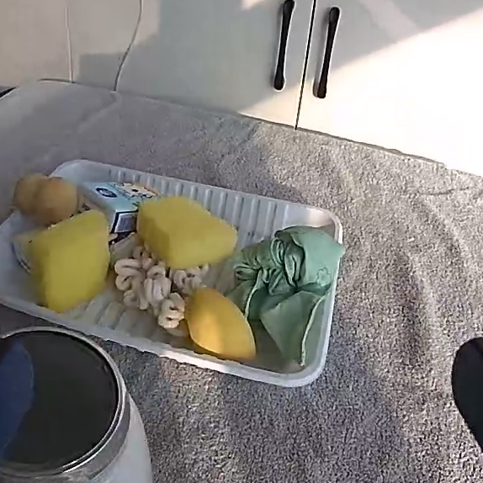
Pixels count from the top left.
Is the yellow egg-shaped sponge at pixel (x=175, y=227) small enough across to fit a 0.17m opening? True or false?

True

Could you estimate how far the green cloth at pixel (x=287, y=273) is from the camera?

~0.362m

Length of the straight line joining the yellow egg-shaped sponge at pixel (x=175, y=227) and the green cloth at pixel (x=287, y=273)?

~0.088m

